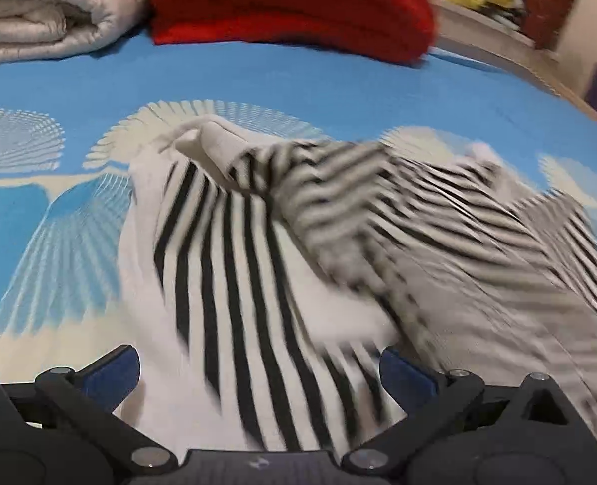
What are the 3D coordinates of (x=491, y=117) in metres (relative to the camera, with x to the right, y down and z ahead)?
(0.381, -0.246, 0.628)

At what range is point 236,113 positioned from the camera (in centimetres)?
41.4

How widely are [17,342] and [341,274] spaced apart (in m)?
0.217

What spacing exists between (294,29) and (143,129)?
0.429 m

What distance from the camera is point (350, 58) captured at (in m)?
0.671

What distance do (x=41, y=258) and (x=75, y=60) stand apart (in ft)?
1.517

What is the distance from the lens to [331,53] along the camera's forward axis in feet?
2.188

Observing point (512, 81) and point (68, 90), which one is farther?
point (512, 81)

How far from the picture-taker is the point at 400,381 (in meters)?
0.122

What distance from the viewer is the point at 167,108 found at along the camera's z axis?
15.79 inches

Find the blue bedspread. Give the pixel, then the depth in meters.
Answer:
[272, 81], 0.504 meters

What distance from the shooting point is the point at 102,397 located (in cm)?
10.0

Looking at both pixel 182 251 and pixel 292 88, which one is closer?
pixel 182 251

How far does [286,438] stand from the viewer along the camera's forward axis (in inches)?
6.75

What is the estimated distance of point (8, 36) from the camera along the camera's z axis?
1.469ft

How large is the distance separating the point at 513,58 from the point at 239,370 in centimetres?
171.8

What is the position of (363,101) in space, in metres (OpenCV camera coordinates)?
(0.097, -0.205, 0.513)

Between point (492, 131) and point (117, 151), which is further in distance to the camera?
point (492, 131)
